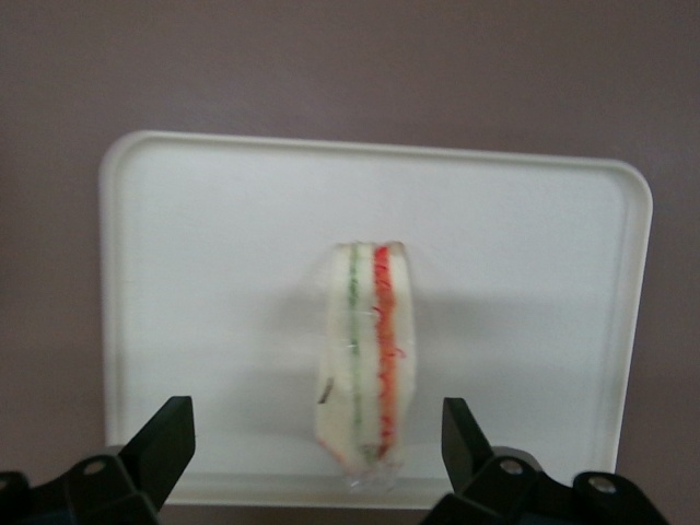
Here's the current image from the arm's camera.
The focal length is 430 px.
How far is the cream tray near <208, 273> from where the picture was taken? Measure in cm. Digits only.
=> 29.6
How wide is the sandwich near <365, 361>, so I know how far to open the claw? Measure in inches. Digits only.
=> 2.3
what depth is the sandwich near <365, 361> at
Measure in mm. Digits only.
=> 247
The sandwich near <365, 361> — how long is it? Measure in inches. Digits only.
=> 5.7
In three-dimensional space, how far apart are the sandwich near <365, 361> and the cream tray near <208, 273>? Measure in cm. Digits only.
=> 12.9
